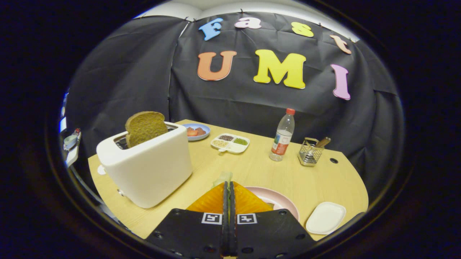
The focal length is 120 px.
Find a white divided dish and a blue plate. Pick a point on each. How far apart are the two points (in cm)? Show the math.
White divided dish: at (230, 142), depth: about 52.9 cm
Blue plate: at (198, 138), depth: about 53.0 cm
Gap across the image: about 15.5 cm
Depth gap = 53.0 - 52.9 = 0.1 cm
Straight-line distance = sqrt(gap across the image^2 + depth gap^2) = sqrt(15.5^2 + 0.1^2) = 15.5 cm
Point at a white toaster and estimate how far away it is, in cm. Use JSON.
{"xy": [146, 169], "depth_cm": 14.7}
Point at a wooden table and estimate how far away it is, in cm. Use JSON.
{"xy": [259, 172], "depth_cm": 35.8}
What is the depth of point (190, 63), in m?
0.768
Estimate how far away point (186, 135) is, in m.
0.258
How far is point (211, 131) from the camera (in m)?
0.678
